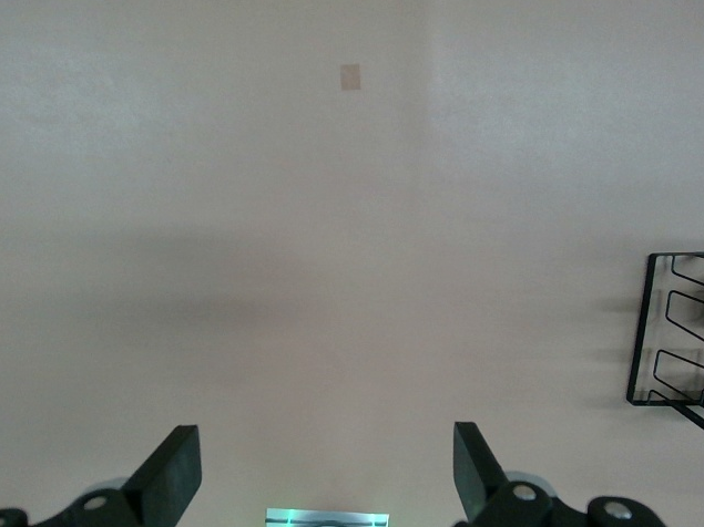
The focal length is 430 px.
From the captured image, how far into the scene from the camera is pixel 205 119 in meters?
0.541

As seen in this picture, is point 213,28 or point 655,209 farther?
point 655,209

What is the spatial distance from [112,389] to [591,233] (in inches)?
27.89

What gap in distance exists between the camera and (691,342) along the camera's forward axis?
0.601 meters

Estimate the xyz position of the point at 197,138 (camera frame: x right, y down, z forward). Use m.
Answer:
(-0.195, -0.158, 0.547)

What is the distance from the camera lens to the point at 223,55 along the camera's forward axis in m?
0.525

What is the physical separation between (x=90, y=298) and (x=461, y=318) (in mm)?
516

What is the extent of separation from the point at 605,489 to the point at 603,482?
0.050ft

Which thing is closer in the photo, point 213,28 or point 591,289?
point 213,28

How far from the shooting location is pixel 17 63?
0.529 m

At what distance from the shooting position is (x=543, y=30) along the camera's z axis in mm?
516

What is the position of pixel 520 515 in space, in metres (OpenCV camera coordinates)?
(0.038, 0.057, 0.095)

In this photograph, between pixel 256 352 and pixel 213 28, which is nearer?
pixel 213 28

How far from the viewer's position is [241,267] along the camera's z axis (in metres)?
0.583

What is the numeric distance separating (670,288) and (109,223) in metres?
0.768

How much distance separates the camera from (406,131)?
1.783 ft

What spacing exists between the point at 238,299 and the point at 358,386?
0.694ft

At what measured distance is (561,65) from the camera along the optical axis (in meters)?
0.525

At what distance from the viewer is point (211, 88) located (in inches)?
21.01

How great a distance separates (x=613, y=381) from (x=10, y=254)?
0.863 m

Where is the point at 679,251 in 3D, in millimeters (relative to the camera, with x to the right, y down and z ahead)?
(443, -16, 573)
